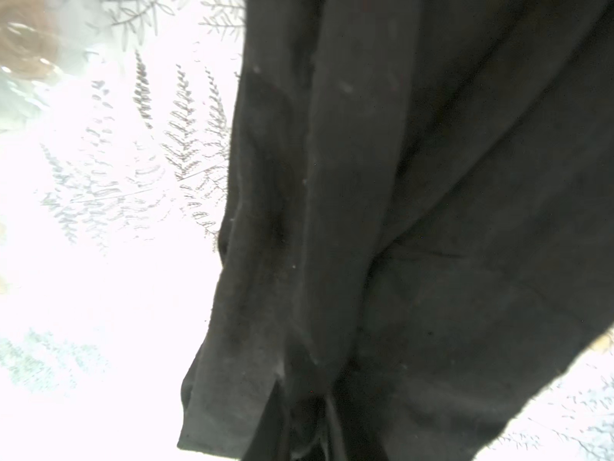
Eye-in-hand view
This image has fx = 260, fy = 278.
Give the depth of point (131, 142) relative to the camera.
Options: 9.6 in | 4.9 in
=> 4.9 in
I'm trying to figure out if point (142, 160) or point (65, 406) is closer to the camera. Which?
Options: point (65, 406) | point (142, 160)
=> point (142, 160)
Can you estimate how far point (69, 187) is from point (142, 160)?
Options: 3.2 in | 5.9 in | 1.0 in | 1.8 in
=> 1.8 in
How much distance separates the camera from point (190, 165)?
Options: 4.9 in | 10.1 in | 7.0 in | 3.4 in
=> 4.9 in
If I drew a straight line from point (187, 179) to point (65, 406), how long would it be?
Options: 12.2 in | 7.5 in
=> 7.5 in
depth of point (174, 171)
Options: 21.4 in | 8.1 in | 4.9 in | 13.1 in
=> 4.9 in
what depth is point (187, 179) at
Options: 8.0 in | 1.9 in | 3.1 in | 5.0 in
=> 5.0 in
